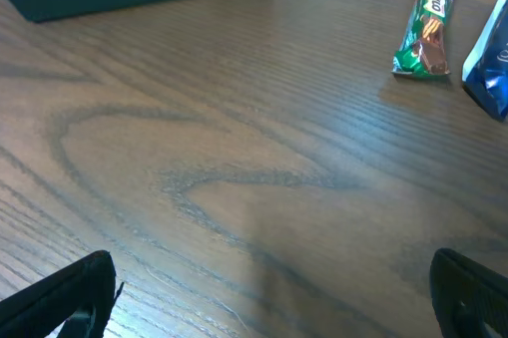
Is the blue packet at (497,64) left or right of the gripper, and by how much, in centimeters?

right by 13.4 cm

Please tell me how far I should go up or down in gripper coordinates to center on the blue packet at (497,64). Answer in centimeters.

up by 4.3 cm

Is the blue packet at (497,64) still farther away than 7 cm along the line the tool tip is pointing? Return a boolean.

true

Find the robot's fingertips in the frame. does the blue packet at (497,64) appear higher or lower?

higher

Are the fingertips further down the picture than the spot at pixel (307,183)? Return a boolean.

true

